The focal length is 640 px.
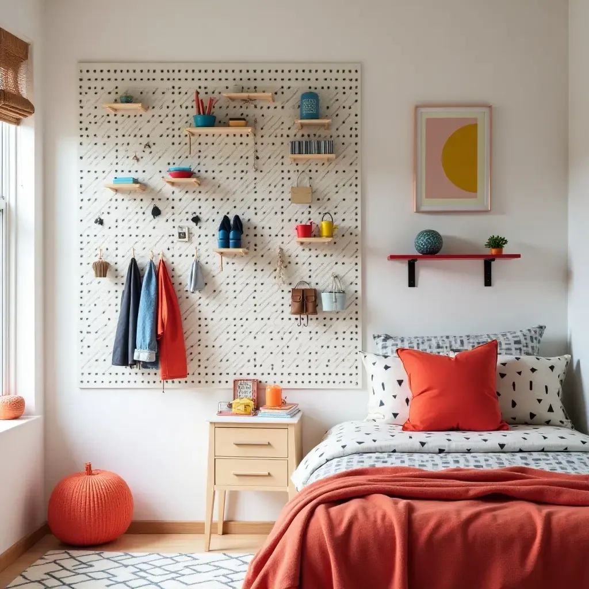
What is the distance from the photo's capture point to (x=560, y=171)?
3514 millimetres

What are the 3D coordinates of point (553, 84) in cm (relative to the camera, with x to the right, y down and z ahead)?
(143, -116, 350)

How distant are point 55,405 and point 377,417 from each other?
1812 millimetres

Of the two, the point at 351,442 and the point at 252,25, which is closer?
the point at 351,442

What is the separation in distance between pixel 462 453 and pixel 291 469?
0.93 metres

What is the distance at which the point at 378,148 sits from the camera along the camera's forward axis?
11.6 feet

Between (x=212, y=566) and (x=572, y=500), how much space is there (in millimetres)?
1785

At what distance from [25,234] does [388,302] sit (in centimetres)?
202

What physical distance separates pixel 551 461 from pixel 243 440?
4.79 feet

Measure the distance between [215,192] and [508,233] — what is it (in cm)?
164

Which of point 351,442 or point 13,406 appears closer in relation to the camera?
point 351,442

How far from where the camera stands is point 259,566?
2.02 metres

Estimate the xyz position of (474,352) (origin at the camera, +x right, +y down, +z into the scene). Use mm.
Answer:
(865, 277, 3051)

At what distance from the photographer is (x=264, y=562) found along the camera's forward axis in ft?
6.64

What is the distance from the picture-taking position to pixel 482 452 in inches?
105

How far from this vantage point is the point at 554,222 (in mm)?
3516

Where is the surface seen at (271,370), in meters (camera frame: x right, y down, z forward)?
(-0.13, 0.42, 3.55)

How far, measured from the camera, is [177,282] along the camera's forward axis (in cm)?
356

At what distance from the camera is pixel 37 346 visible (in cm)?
351

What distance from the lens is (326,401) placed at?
140 inches
